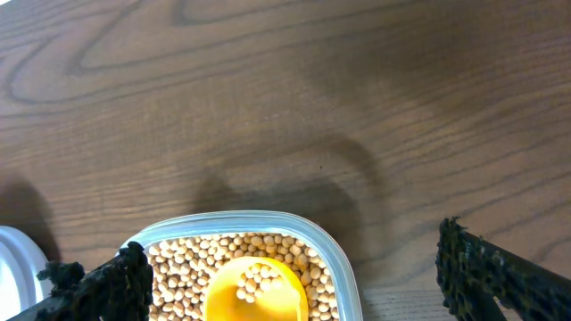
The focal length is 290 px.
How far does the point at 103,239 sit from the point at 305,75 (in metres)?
0.255

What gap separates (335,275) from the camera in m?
0.154

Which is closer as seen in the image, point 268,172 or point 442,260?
point 442,260

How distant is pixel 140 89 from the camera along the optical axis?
11.06 inches

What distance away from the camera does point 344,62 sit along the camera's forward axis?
22.5 centimetres

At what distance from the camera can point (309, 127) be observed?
0.231 m

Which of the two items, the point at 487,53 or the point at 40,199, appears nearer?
the point at 487,53

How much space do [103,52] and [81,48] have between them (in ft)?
0.105

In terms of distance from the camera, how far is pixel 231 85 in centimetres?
25.2

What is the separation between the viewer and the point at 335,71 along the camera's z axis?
226mm

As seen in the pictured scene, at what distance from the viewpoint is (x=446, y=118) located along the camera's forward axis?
20.2 cm

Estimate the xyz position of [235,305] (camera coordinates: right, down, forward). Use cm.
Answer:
(-3.1, 9.7, 19.1)

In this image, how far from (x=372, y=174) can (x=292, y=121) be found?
0.075 meters

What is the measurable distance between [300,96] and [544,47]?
165mm

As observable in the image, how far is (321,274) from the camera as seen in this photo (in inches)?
6.95

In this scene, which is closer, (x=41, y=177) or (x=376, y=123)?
(x=376, y=123)

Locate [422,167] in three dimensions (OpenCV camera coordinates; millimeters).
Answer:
(99, 6, 206)
